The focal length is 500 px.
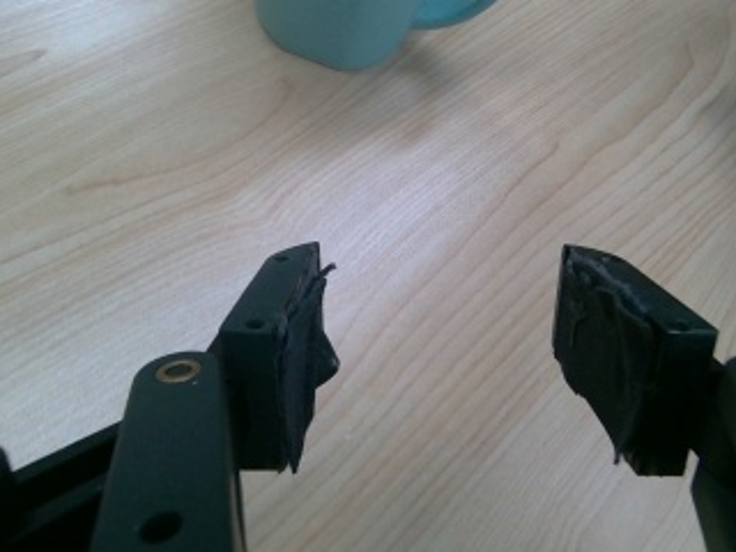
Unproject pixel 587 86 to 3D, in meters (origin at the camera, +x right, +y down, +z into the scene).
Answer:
(0.117, -0.101, 0.260)

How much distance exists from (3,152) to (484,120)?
0.194m

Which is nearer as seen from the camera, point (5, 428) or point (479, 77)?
point (5, 428)

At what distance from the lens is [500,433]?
184 mm

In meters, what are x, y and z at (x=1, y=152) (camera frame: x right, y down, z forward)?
(-0.129, -0.043, 0.181)

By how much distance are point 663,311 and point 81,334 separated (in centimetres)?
16.6

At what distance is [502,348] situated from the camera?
196 millimetres

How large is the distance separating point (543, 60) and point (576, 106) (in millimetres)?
31

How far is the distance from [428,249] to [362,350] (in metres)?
0.051

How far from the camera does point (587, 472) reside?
0.186 meters

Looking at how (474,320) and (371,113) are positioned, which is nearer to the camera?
(474,320)

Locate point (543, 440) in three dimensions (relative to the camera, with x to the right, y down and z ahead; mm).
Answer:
(67, 63, 186)

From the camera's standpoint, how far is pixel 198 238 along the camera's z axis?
18.5 cm

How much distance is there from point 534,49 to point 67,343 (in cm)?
25.2

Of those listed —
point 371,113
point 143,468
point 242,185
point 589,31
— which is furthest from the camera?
point 589,31

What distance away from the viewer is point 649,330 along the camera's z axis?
0.072m

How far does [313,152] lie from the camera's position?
8.18 inches

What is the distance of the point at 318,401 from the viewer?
0.174m

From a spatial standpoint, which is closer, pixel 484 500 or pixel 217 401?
pixel 217 401

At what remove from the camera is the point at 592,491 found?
18.4 cm

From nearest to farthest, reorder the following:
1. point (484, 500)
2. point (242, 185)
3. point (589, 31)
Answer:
point (484, 500) < point (242, 185) < point (589, 31)

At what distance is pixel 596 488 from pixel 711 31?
295 millimetres

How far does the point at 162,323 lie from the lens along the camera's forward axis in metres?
0.172
